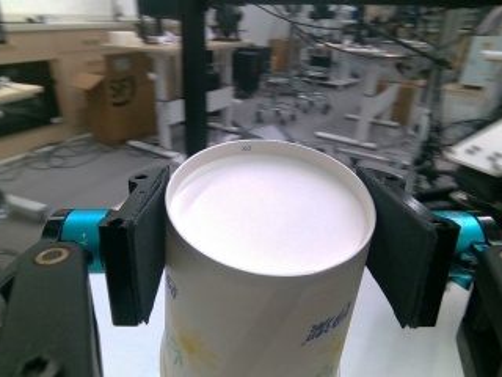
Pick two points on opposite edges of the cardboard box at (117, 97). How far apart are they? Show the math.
True size ≈ 61.9 cm
Edge pixels: (106, 55), (129, 139)
Apparent size = √((129 − 106)² + (139 − 55)²) = 87 px
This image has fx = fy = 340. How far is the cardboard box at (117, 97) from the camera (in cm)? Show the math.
Distance = focal length × true size ÷ apparent size = 340 × 61.9 ÷ 87 = 241.9 cm
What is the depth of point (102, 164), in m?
2.326
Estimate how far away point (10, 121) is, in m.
2.352
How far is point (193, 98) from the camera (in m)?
1.411
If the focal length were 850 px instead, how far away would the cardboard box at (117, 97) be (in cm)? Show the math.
Distance = focal length × true size ÷ apparent size = 850 × 61.9 ÷ 87 = 604.8 cm
